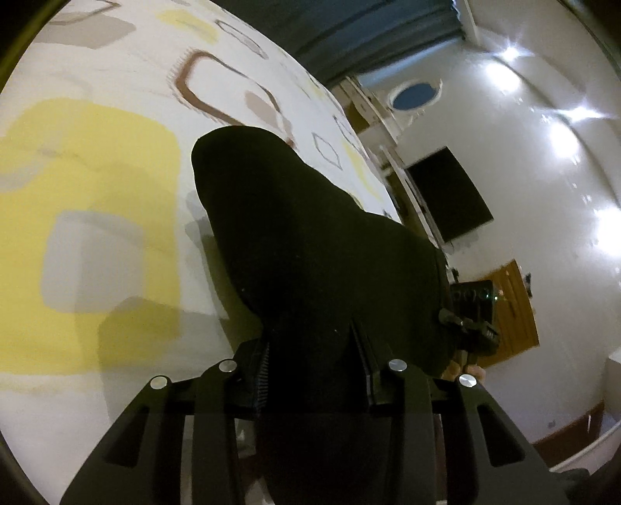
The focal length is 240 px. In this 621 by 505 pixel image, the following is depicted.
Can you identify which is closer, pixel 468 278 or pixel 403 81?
pixel 468 278

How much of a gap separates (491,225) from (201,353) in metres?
2.316

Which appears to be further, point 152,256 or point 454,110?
point 454,110

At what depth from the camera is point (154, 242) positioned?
13.3cm

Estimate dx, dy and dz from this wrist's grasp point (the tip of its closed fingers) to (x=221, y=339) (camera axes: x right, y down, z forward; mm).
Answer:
(-62, 20, 15)

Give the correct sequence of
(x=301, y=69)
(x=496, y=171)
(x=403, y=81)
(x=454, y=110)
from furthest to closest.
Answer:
(x=403, y=81) → (x=454, y=110) → (x=496, y=171) → (x=301, y=69)

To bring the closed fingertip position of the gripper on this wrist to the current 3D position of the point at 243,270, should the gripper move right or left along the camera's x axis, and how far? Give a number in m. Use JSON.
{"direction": "left", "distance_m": 0.033}

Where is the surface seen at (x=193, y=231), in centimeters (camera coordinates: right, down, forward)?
(-9.2, -2.1, 16.4)

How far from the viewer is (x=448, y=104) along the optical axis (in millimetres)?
2017

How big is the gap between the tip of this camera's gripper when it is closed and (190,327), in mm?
78

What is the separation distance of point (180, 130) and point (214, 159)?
0.130m

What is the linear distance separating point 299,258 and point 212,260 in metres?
0.095

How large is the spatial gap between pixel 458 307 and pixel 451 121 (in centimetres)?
268.5

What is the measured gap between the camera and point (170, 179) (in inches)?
6.40

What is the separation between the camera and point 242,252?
0.113 m

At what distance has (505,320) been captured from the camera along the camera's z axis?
1.179m

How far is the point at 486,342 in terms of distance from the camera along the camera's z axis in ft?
0.828

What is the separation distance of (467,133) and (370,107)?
1.107 meters

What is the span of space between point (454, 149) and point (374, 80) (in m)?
1.659

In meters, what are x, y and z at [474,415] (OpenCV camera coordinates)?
(0.045, 0.044, 0.044)

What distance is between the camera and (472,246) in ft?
5.822

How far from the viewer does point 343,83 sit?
2492mm

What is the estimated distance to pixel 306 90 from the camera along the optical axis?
2.681ft

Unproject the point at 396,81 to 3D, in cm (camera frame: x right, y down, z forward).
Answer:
(115.0, -245.7, 246.6)

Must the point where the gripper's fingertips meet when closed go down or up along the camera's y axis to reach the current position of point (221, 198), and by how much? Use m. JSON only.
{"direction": "up", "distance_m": 0.067}

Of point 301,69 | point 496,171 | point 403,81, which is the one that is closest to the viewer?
point 301,69

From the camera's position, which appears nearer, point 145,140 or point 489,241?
point 145,140
